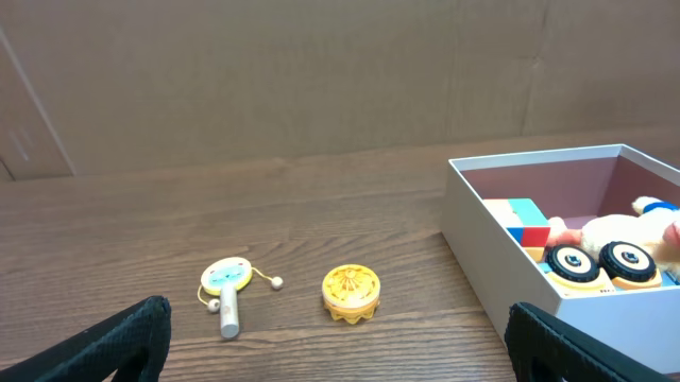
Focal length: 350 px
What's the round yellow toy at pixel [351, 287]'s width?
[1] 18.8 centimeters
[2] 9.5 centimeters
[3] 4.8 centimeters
[3] 4.8 centimeters
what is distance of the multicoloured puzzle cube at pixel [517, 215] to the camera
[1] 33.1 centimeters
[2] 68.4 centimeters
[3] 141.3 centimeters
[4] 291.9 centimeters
[1] 33.1 centimeters
